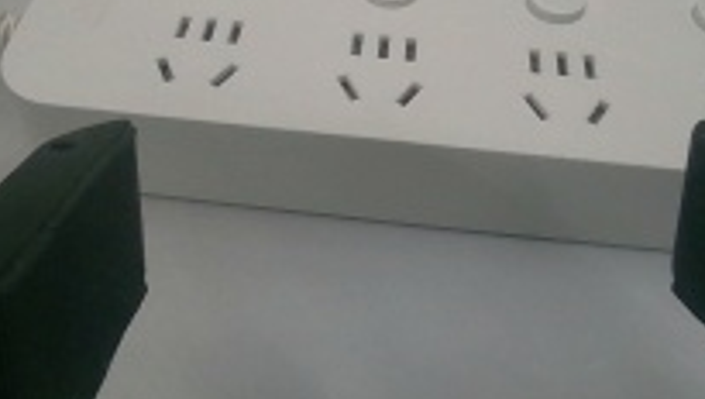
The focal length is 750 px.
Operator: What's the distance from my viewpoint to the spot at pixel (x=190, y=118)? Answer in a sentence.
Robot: That's 6.3 inches.
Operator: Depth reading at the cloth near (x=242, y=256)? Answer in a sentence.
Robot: I can't see the cloth here.
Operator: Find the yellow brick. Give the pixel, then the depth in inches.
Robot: I don't see any yellow brick in this image.
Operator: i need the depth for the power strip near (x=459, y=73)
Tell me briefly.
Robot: Estimated at 6.7 inches.
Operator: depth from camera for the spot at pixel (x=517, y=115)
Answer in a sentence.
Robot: The depth is 6.5 inches.
